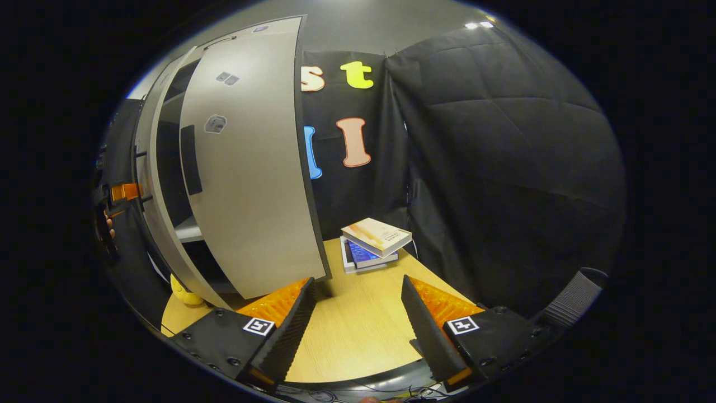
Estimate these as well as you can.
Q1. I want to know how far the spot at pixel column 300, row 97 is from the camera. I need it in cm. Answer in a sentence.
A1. Seen from the camera, the spot at pixel column 300, row 97 lies at a depth of 29.0 cm.

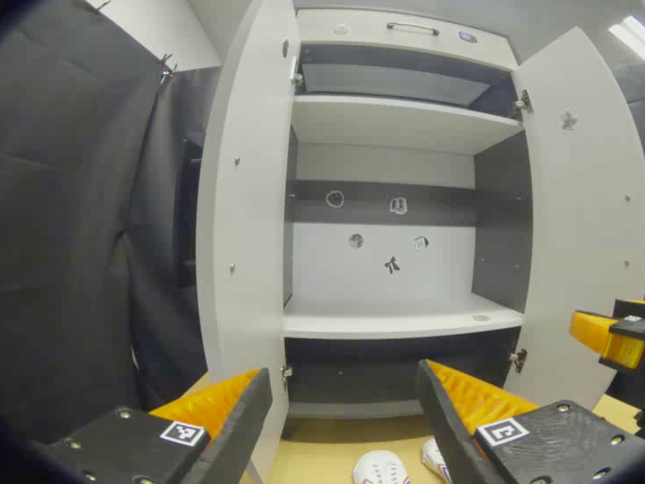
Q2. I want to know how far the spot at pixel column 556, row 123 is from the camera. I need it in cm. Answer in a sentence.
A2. Seen from the camera, the spot at pixel column 556, row 123 lies at a depth of 32.6 cm.

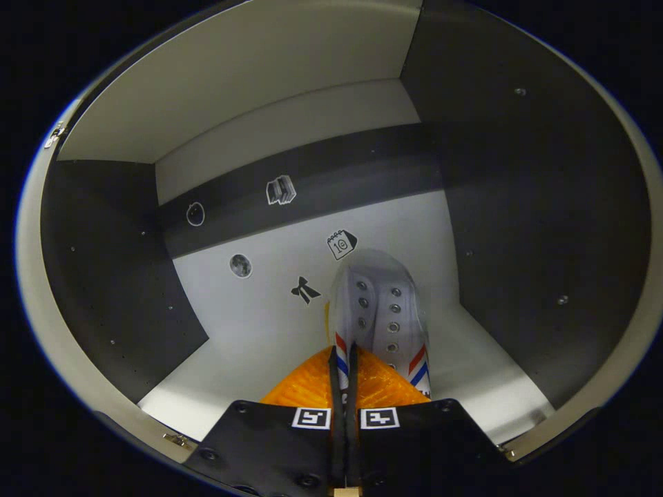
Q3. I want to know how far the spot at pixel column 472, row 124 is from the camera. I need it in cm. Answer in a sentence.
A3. Seen from the camera, the spot at pixel column 472, row 124 lies at a depth of 14.4 cm.

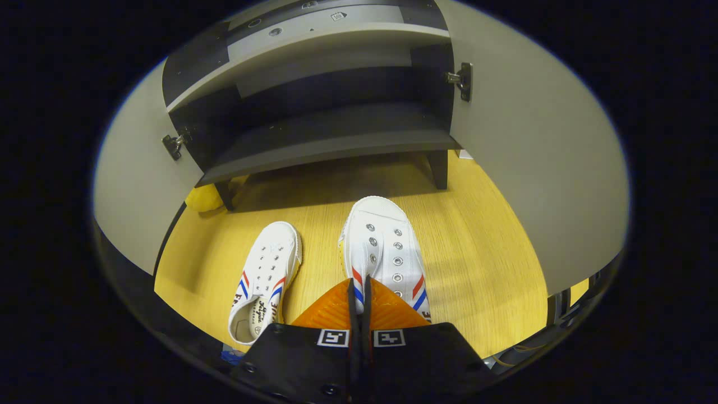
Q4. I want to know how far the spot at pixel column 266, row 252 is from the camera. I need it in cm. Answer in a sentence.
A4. Seen from the camera, the spot at pixel column 266, row 252 lies at a depth of 21.7 cm.

